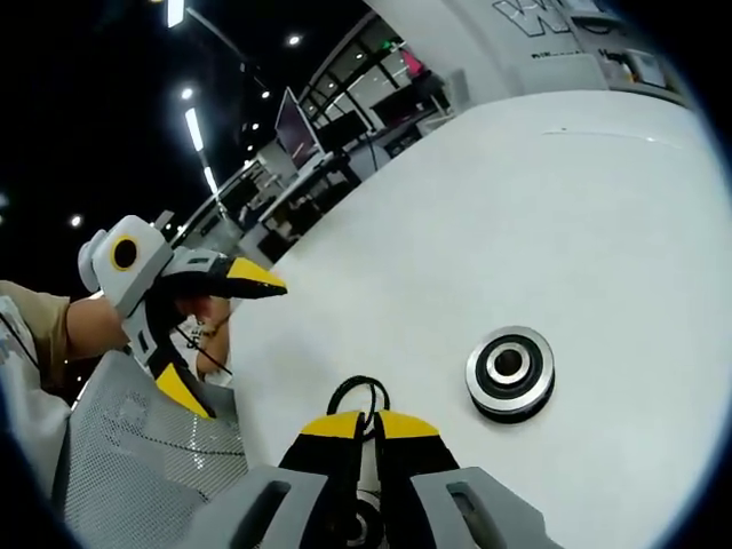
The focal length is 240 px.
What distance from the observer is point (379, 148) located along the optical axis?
5.861ft

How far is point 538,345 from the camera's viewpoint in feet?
0.28

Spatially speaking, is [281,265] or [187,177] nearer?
[281,265]

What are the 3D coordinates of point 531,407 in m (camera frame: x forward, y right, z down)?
(0.081, 0.073, 0.052)

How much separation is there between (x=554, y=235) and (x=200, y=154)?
14.030 ft

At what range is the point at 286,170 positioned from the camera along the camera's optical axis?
4.16 m

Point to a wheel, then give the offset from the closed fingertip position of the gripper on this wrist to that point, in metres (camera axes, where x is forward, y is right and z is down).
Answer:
(511,371), offset (-0.039, 0.057, -0.028)

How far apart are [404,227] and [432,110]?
2.27 metres

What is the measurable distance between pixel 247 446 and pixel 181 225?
5.12m

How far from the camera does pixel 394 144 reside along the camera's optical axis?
182.7 centimetres

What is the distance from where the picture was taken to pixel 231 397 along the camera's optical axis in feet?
0.83

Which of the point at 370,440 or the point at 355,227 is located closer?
the point at 370,440

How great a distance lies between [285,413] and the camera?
0.567 ft

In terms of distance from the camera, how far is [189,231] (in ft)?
11.96

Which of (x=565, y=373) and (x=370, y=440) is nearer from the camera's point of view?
(x=565, y=373)

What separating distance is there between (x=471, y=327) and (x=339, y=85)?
446.7 centimetres

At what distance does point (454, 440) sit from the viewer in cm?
9.5

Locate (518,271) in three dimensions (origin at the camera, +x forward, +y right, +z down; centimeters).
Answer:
(14.0, 10.0, -1.3)

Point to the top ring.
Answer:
(357, 395)
